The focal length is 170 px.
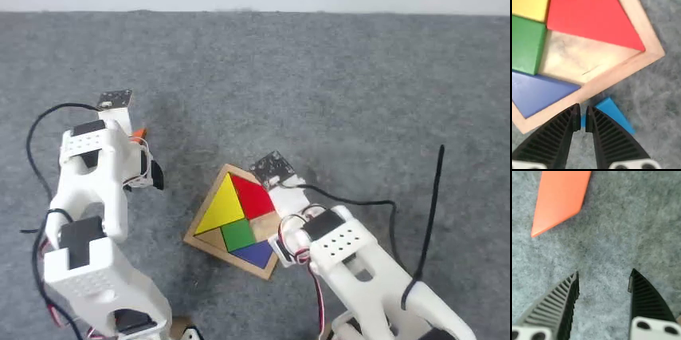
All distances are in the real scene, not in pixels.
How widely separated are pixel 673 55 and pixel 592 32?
63 mm

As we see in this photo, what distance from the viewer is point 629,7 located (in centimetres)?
11.4

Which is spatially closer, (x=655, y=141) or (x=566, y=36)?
(x=566, y=36)

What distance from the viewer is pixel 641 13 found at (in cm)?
11.6

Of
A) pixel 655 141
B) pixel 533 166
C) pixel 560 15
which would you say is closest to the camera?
pixel 533 166

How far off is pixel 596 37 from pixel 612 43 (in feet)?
0.04

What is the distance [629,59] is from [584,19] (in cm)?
4.2

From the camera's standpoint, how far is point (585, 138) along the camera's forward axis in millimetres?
144

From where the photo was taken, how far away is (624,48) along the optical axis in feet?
0.41

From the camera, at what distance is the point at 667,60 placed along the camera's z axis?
0.427 feet

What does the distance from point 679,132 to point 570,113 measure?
3.67 inches

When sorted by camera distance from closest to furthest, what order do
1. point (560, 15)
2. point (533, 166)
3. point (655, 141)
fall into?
point (533, 166) < point (560, 15) < point (655, 141)

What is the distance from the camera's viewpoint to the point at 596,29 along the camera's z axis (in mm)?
116

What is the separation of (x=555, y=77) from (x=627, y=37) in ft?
0.20

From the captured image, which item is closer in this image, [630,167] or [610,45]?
[630,167]

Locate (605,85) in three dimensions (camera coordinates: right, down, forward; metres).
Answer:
(0.007, 0.001, 0.125)

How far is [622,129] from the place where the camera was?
101 mm

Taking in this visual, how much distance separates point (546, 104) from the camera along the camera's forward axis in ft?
0.42

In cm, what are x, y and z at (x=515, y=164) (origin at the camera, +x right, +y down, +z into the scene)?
(-3.4, 3.3, 7.2)

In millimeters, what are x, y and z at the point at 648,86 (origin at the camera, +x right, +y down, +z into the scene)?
(40, 1, 134)

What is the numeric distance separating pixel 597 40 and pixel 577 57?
20 mm

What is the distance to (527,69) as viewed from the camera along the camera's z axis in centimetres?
12.0

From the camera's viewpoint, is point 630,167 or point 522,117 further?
point 522,117
